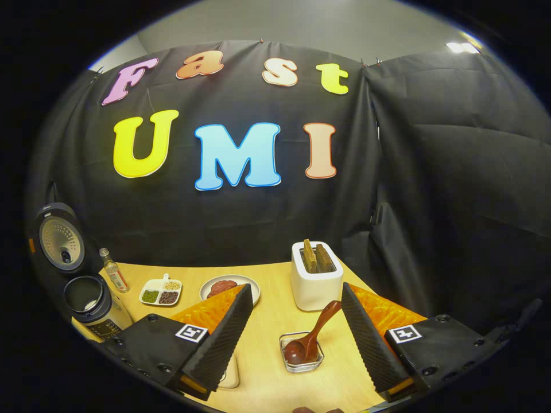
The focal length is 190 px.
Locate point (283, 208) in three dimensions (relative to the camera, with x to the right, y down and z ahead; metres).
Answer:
(0.035, 0.011, 0.841)

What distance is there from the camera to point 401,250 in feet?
2.415

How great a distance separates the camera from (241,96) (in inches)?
26.56

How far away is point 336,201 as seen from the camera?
92.7cm

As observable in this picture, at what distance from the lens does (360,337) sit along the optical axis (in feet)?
0.239

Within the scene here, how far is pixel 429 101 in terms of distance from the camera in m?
0.497

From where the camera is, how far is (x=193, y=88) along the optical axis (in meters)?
0.589

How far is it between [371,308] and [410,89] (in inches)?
44.19

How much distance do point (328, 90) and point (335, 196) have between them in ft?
2.274

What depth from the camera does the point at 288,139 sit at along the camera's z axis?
78.9cm

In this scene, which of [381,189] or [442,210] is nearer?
[442,210]

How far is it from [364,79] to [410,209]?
3.258 feet

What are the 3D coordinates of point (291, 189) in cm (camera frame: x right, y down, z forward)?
(7.2, -8.8, 83.8)

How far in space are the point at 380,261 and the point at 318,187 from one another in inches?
22.11

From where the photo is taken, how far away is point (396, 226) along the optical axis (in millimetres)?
788

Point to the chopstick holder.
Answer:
(303, 368)

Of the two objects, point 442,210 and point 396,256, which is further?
point 396,256

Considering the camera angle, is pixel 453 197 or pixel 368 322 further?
pixel 453 197
